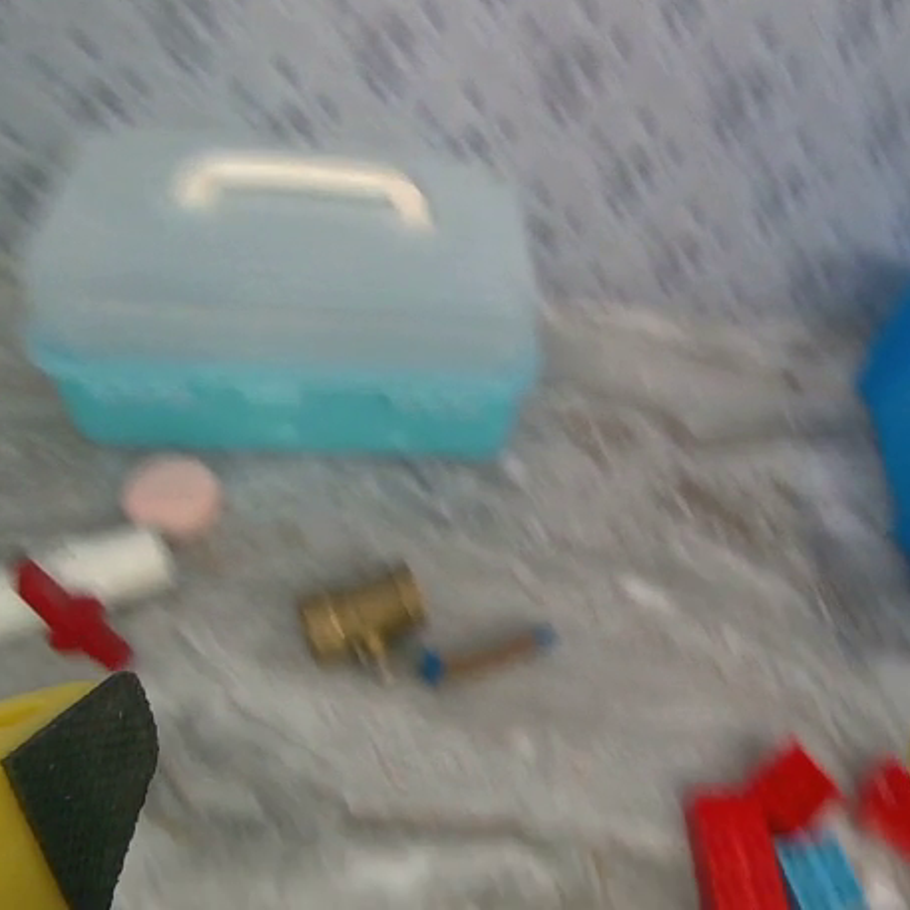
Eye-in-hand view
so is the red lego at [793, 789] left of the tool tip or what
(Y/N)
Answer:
N.
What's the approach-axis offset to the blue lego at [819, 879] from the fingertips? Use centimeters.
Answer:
The axial distance from the jaws to the blue lego at [819, 879] is 16 centimeters.
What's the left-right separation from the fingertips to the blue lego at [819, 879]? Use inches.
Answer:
The off-center distance of the blue lego at [819, 879] from the gripper centerline is 5 inches to the right.
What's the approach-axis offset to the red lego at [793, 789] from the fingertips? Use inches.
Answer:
For the fingertips to be even with the red lego at [793, 789], the arm must advance 7 inches.
